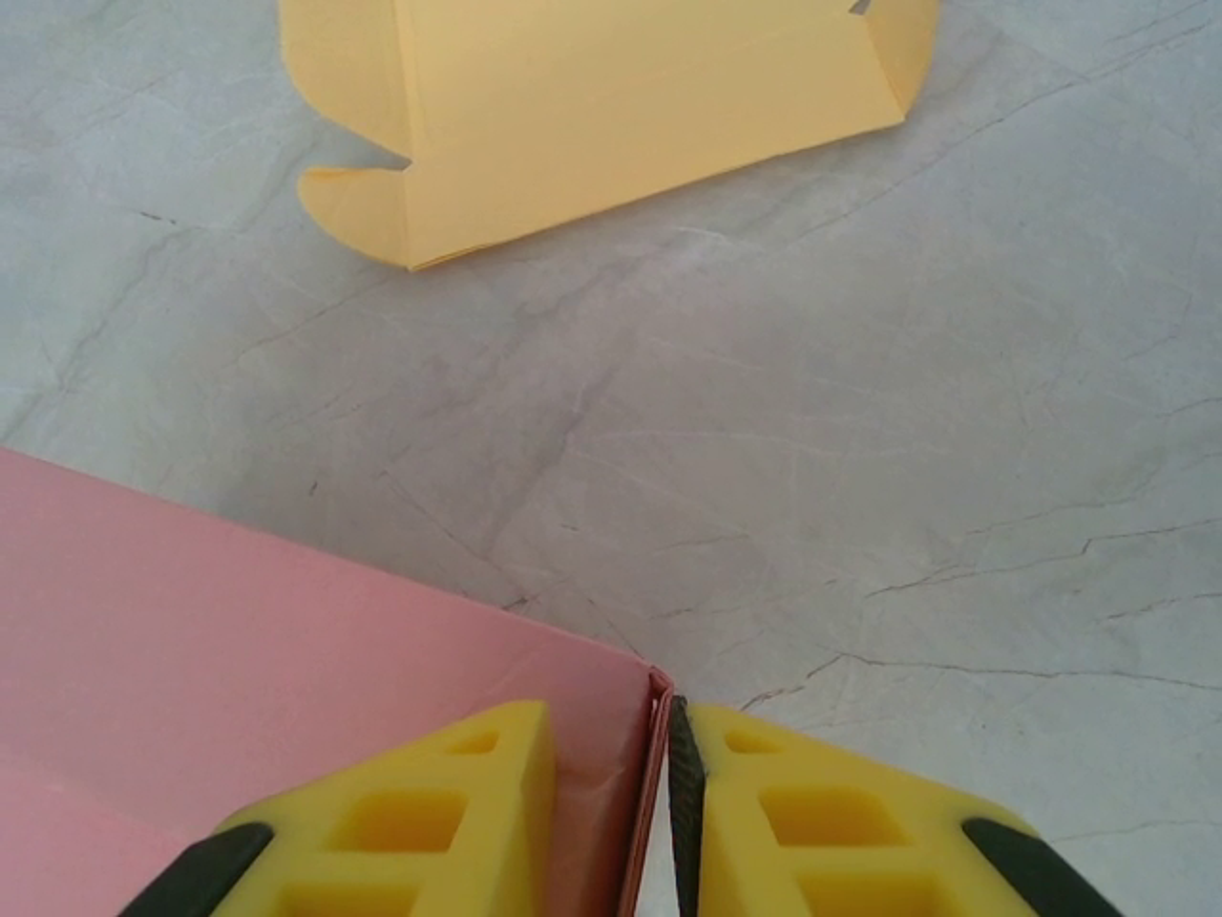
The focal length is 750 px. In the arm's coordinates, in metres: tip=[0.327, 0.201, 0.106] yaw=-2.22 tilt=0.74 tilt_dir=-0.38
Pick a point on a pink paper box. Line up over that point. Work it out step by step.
Pink paper box: at (197, 663)
Spot straight below the gripper: (614, 744)
Offset right in the image ≈ -0.060 m
Offset up in the image ≈ 0.010 m
Image right, in the arm's axes = (cos(yaw), sin(yaw)) = (cos(-2.22), sin(-2.22)) = (-0.605, -0.797)
Image up, in the arm's axes = (-sin(yaw), cos(yaw)) = (0.797, -0.605)
Move = offset right × image right + offset up × image up = -0.060 × (-0.605, -0.797) + 0.010 × (0.797, -0.605) = (0.044, 0.042) m
Target = tip + move = (0.327, 0.201) + (0.044, 0.042) = (0.371, 0.243) m
Distance to move = √(0.044² + 0.042²) = 0.061 m
Lined up before the move (within 0.02 m)? 0.061 ≥ 0.02, so no
